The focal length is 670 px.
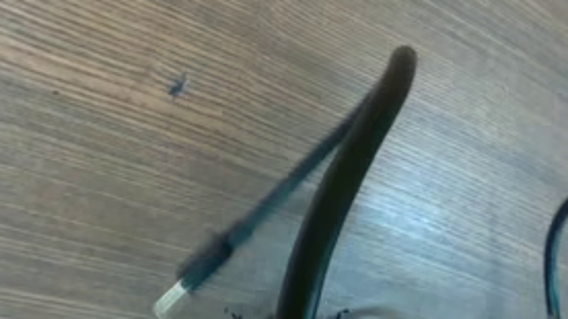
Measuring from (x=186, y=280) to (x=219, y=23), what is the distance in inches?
4.70

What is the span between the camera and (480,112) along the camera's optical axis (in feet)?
1.21

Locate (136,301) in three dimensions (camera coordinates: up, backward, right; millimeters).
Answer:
(-64, -306, -67)

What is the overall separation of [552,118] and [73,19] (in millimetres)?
278

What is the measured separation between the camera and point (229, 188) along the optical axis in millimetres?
313

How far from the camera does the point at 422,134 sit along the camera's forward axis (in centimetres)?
35.4

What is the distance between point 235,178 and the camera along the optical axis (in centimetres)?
31.2

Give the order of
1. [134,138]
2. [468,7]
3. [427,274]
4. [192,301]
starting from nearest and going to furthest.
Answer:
[134,138] < [192,301] < [468,7] < [427,274]

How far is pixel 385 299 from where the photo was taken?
0.37m

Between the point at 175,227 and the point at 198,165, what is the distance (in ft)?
0.10

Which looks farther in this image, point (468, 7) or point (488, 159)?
point (488, 159)

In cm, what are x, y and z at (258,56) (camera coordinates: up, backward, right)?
(4.7, -30.3, -1.2)

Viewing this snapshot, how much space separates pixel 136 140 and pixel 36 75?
0.163 ft

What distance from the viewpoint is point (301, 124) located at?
12.66 inches

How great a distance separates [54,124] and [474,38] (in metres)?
0.22

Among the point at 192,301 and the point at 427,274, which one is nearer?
the point at 192,301

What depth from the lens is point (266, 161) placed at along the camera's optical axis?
0.32 meters

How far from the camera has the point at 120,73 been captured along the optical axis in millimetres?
278

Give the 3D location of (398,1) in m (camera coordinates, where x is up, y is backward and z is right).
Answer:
(0.079, -0.329, 0.057)

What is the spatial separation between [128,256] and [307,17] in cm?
13.5

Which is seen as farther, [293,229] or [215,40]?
[293,229]

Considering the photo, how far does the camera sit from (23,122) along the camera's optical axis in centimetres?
26.6

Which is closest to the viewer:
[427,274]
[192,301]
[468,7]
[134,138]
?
[134,138]
